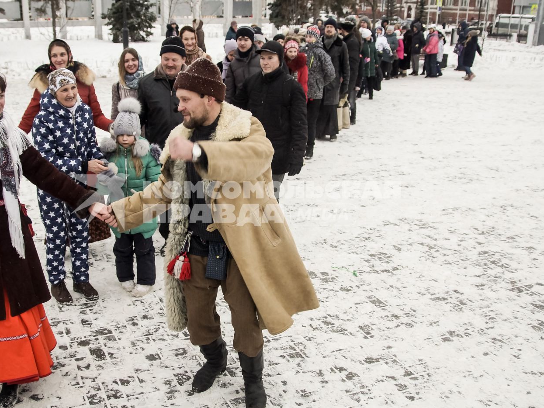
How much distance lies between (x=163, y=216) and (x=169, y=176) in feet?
6.06

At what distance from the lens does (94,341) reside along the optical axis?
3869mm

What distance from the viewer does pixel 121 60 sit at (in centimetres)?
512

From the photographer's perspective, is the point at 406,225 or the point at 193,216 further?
the point at 406,225

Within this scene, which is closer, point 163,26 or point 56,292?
point 56,292

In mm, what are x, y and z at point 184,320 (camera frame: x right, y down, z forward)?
(-539, 718, 3211)

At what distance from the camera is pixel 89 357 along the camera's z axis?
3676 millimetres

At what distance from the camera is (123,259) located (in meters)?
4.58

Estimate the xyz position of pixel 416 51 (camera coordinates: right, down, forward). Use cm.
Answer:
(538, -571, 2021)

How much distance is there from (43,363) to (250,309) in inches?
54.5

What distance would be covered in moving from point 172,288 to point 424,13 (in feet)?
231

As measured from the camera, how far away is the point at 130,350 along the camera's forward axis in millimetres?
3790

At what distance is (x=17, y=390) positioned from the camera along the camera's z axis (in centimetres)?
324

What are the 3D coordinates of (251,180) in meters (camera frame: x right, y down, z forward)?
(-0.11, -0.12, 2.74)

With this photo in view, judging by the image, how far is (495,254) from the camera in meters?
5.67

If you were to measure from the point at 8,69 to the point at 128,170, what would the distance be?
59.7ft

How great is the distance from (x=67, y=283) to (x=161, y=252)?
1041 mm

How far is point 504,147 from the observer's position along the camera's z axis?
32.9 ft

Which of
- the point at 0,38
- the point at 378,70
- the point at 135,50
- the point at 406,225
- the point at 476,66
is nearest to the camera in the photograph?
the point at 135,50

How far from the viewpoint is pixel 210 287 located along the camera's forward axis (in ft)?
10.0

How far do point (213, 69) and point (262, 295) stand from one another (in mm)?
1232

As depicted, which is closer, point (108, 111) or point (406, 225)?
point (406, 225)

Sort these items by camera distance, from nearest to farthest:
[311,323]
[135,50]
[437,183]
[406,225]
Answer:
[311,323], [135,50], [406,225], [437,183]
